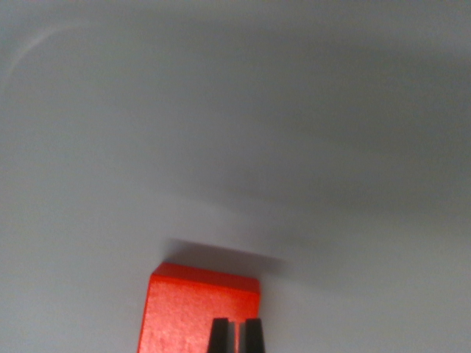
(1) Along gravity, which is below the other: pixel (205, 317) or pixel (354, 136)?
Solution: It's pixel (354, 136).
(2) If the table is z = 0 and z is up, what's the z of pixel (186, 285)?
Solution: Its height is 21 mm.
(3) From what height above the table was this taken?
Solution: It's 190 mm up.
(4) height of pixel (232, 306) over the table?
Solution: It's 21 mm up.
